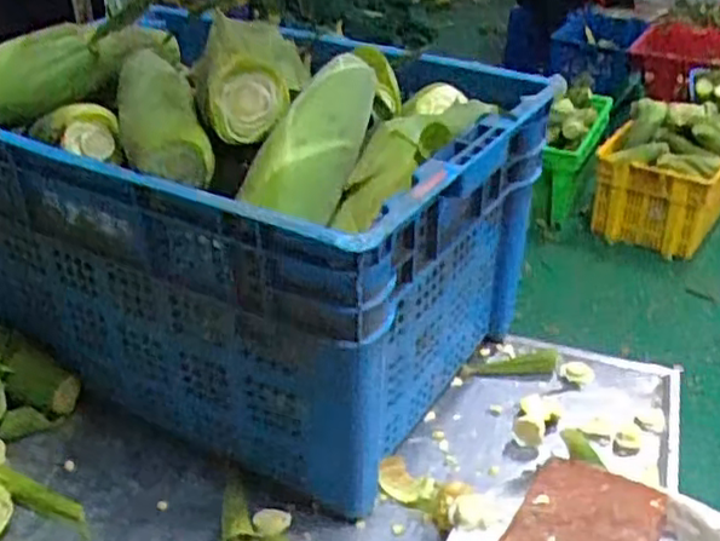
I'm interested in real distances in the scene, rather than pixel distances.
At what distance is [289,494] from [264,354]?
170 millimetres

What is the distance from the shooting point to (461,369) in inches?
35.25

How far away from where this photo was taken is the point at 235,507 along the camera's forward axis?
27.93 inches

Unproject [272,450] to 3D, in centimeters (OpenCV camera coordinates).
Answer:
(-8.0, 16.5, 72.7)

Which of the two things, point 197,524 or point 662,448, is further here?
point 662,448

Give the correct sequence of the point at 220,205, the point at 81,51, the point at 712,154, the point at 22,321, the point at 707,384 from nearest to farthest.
the point at 220,205 → the point at 81,51 → the point at 22,321 → the point at 707,384 → the point at 712,154

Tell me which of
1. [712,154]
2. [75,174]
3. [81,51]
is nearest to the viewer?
[75,174]

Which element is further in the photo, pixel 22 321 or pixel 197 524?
pixel 22 321

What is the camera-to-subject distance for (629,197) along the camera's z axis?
2526 millimetres

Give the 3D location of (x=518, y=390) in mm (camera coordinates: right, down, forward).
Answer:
(175, 132, 878)

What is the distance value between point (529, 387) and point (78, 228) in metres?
0.50

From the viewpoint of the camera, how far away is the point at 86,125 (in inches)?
26.34

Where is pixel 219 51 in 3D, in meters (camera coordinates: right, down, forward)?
(-0.110, -0.171, 0.624)

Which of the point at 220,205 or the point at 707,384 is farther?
the point at 707,384

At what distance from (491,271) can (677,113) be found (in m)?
2.06

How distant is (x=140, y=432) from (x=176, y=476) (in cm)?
7.6

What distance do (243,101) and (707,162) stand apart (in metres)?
2.27

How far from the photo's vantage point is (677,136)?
2604mm

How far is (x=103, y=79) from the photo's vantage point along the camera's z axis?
741 mm

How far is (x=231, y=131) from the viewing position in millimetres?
637

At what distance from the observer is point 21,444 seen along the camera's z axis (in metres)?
0.79

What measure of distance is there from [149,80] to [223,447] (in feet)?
1.13

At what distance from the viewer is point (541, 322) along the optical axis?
7.694 ft
